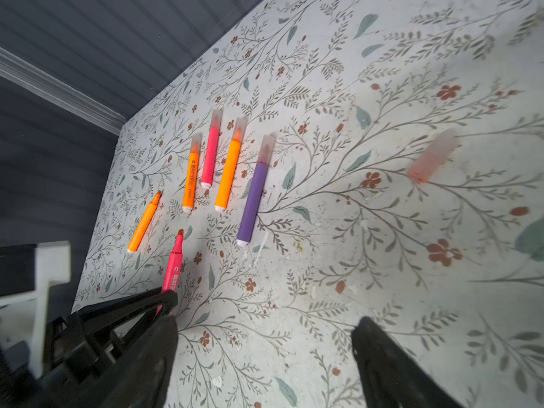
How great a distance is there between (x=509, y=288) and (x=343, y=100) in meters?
0.201

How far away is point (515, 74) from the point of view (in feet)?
0.562

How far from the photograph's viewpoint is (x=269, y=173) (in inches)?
11.37

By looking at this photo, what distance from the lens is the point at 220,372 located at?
249 mm

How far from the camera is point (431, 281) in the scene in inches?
6.58

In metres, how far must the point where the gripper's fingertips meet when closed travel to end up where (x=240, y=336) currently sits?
0.176

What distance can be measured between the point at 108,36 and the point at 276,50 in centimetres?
44.9

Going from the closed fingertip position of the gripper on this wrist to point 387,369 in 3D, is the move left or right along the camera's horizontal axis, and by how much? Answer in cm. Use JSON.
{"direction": "right", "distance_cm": 4.0}

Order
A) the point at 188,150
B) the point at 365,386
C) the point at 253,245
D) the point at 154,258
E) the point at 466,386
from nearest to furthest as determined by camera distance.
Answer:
the point at 365,386, the point at 466,386, the point at 253,245, the point at 154,258, the point at 188,150

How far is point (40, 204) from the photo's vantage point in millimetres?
563

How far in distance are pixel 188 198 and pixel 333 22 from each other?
30.9 centimetres

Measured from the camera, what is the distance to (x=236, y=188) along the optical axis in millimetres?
317

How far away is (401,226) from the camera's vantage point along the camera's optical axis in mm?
187

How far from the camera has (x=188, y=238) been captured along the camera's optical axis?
349 millimetres

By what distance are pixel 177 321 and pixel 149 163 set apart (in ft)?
1.136

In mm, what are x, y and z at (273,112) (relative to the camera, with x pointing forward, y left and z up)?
(315, -2, 120)

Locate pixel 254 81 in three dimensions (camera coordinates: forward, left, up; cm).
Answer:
(36.2, 2.9, 18.4)

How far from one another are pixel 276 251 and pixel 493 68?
23.4 centimetres

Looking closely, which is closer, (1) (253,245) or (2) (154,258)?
(1) (253,245)

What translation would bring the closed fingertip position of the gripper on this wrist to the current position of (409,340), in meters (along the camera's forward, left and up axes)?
(0.070, -0.100, -0.041)

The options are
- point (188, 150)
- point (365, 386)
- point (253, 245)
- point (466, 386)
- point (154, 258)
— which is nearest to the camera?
point (365, 386)

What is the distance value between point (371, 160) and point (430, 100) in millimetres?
66

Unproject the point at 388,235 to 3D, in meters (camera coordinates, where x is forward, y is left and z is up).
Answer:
(0.191, -0.095, -0.024)

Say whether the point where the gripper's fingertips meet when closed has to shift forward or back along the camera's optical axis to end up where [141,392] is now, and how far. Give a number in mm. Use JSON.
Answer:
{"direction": "back", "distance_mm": 27}

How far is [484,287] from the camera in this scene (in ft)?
0.496

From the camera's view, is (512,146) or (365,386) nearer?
(365,386)
